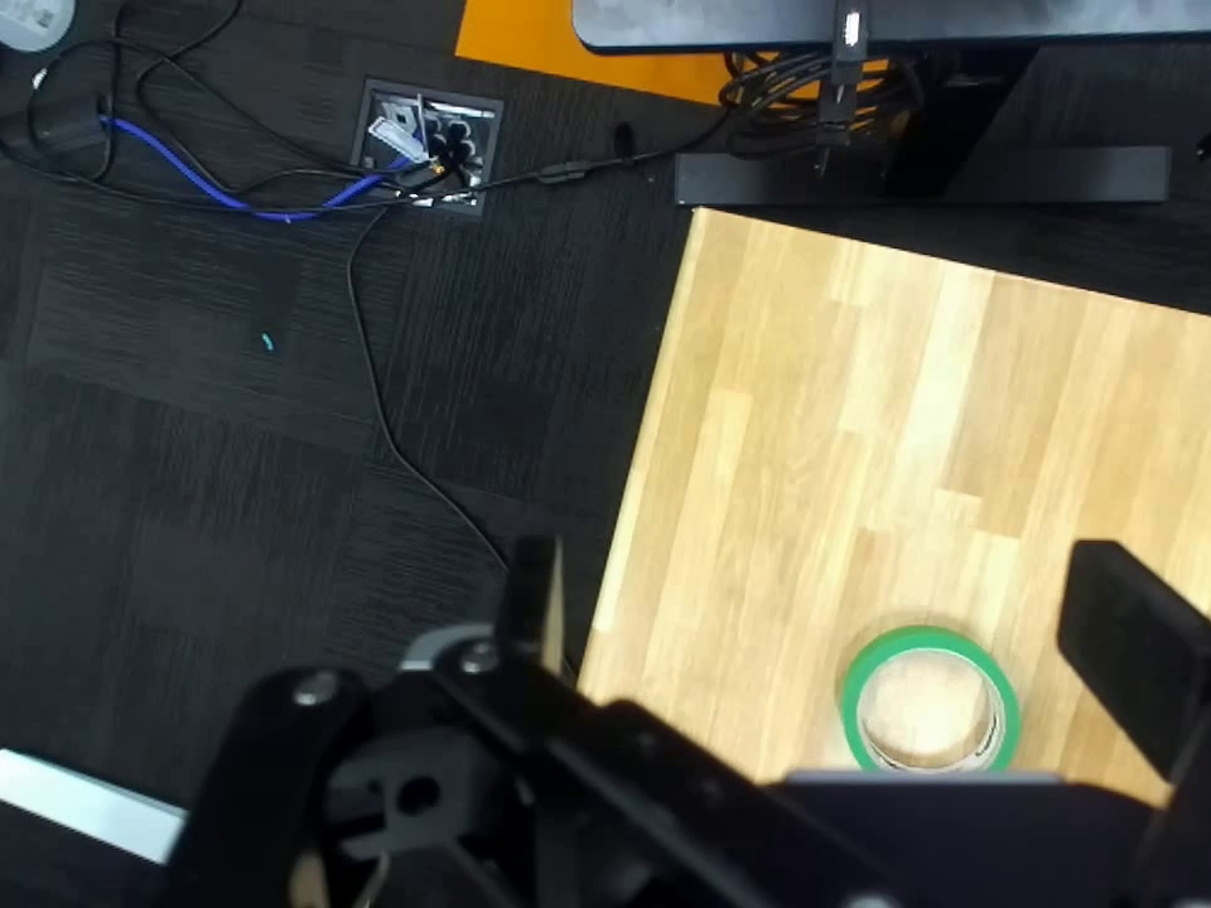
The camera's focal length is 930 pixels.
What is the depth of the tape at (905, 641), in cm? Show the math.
True span: about 10.0 cm
Edge pixels: (842, 700), (1017, 700)
Span in the image = 1017 - 842 = 175 px
Distance from the camera = focal length * true span / span in the image = 930 * 10.0 / 175 = 53.1 cm
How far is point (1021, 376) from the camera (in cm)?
55.0
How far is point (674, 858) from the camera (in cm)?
7.9
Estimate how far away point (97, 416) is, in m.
1.51
